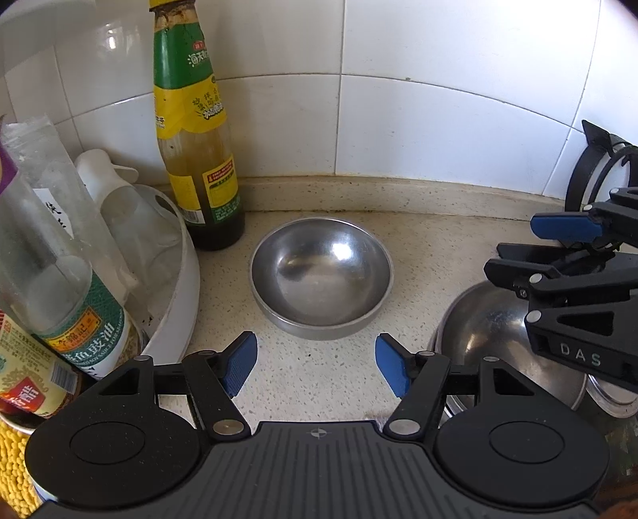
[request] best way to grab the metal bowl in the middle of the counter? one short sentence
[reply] Pinch its rim with one jaw inside and one outside, then lift it straight up.
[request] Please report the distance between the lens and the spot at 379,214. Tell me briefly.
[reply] That's 350 mm.
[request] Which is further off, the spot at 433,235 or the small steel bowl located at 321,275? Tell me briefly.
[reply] The spot at 433,235 is further away.
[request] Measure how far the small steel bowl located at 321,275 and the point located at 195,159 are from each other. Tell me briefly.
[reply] ~147 mm
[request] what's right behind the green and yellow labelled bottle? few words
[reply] white tiled wall
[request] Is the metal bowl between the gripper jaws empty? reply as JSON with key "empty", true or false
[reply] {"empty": true}
